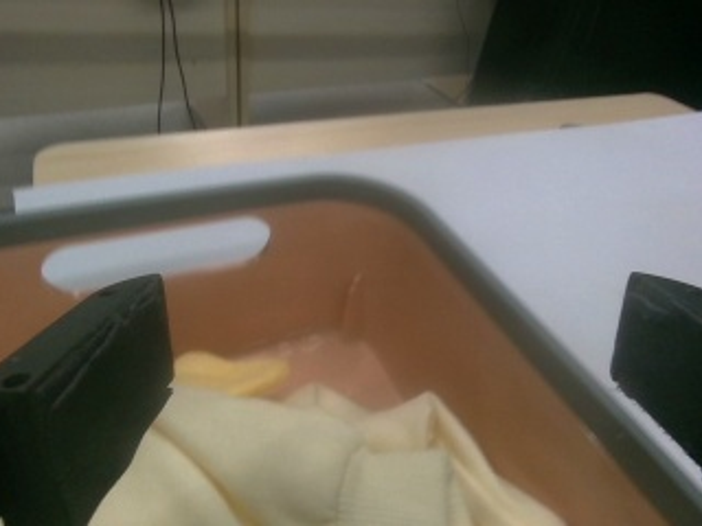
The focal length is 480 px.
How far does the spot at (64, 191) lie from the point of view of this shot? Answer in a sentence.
The spot at (64, 191) sits about 0.310 meters away.
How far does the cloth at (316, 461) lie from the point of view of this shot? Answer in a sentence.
The cloth at (316, 461) sits about 0.132 meters away.
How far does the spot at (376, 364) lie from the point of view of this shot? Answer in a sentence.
The spot at (376, 364) sits about 0.231 meters away.
